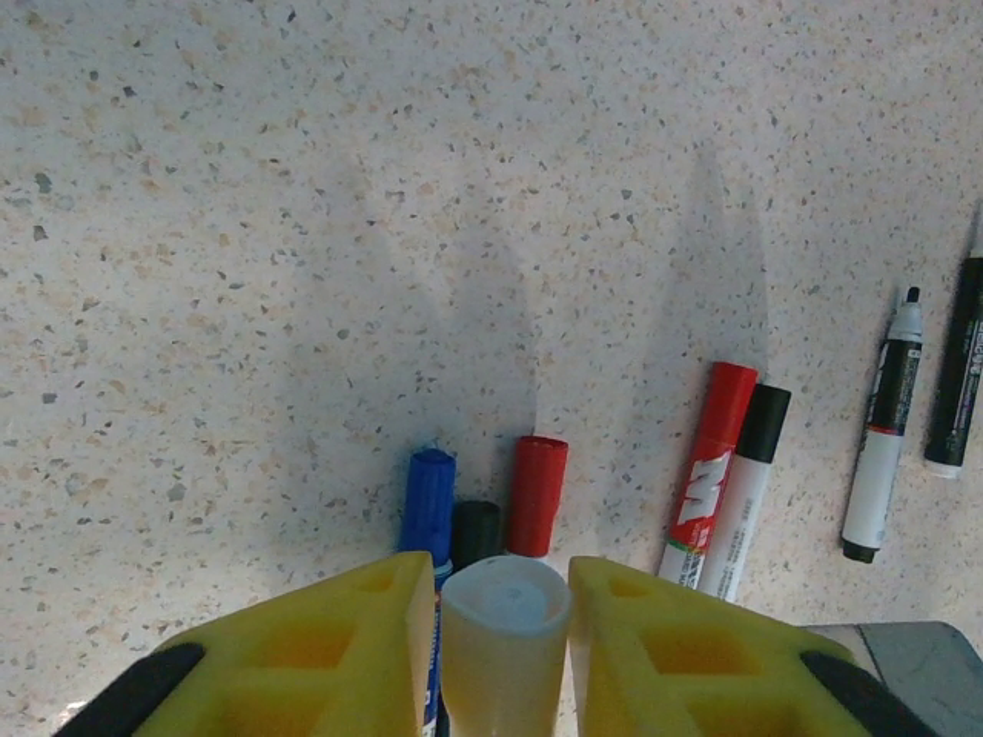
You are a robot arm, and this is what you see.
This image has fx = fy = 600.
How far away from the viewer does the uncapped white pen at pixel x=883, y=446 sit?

28.0 cm.

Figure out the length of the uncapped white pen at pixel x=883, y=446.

13.5 cm.

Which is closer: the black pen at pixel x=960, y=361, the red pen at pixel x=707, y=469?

The red pen.

